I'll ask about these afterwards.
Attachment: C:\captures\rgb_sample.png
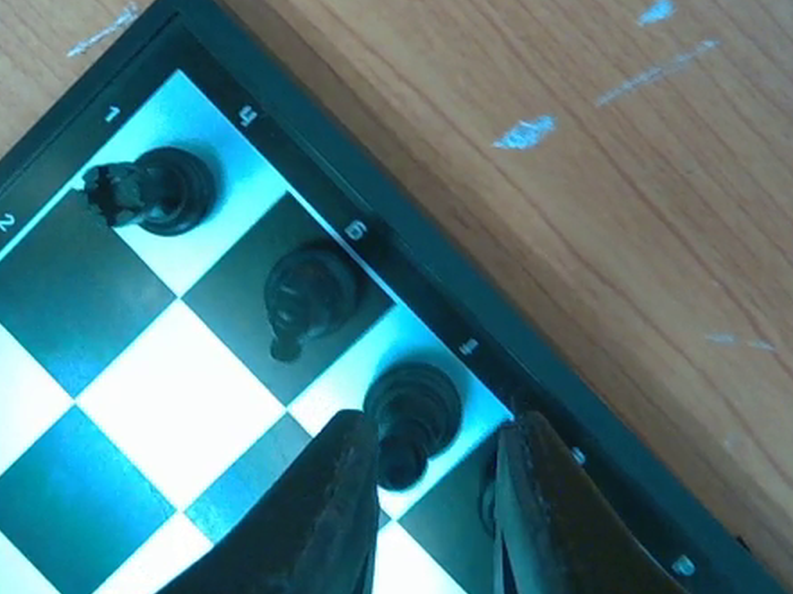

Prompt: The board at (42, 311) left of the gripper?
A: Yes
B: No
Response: A

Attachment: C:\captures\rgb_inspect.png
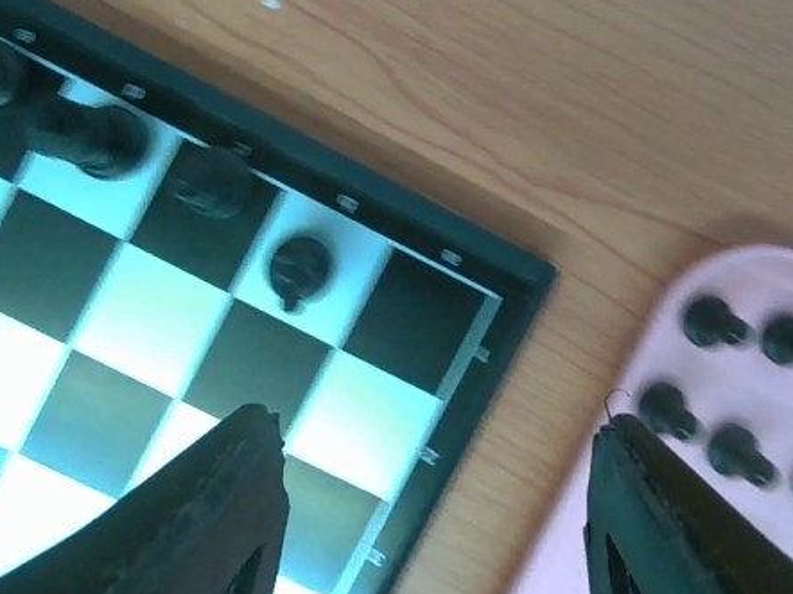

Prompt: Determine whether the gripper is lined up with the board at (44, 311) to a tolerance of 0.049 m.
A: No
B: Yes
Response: A

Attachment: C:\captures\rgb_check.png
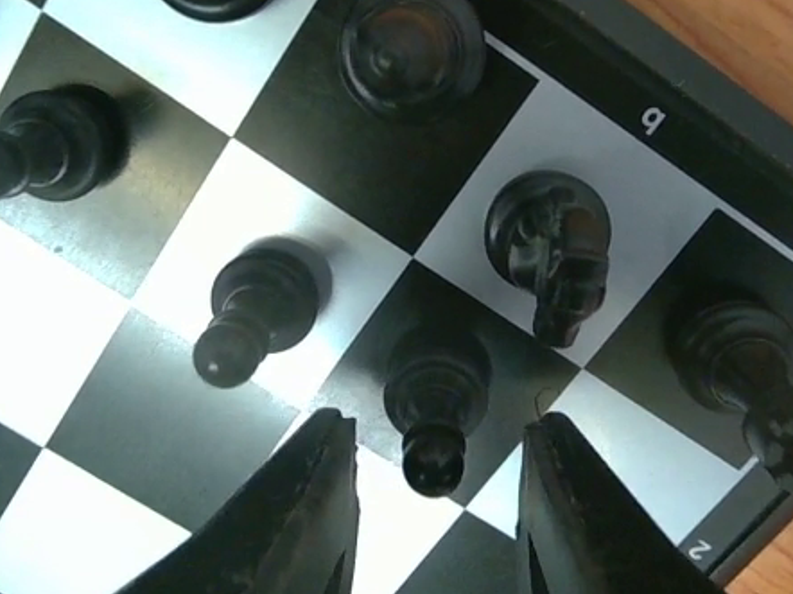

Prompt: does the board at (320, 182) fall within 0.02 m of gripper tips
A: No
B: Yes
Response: A

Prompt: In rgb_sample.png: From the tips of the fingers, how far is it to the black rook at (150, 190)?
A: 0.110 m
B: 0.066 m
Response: B

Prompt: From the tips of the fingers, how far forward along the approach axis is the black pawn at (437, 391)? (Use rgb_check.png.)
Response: 0.007 m.

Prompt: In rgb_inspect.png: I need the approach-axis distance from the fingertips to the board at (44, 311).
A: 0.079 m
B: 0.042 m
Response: A

